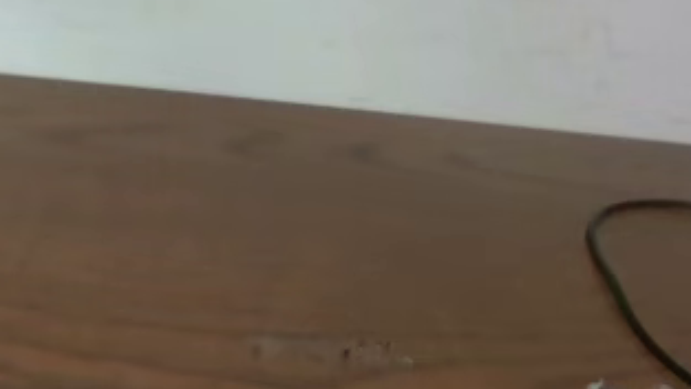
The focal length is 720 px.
**Estimate depth: pixel (166, 109). Measure in millimeters. Answer in a sentence.**
Measured from the camera, pixel (166, 109) is 572 mm away.

**Estimate depth: pixel (411, 34). Measure in millimeters. Answer in a sentence.**
Measured from the camera, pixel (411, 34) is 608 mm away.

**Estimate depth: pixel (451, 195). Measure in millimeters. Answer in a sentence.**
Measured from the camera, pixel (451, 195) is 531 mm away.

**Estimate depth: pixel (213, 153). Measure in millimeters. Answer in a sentence.**
Measured from the camera, pixel (213, 153) is 522 mm away.

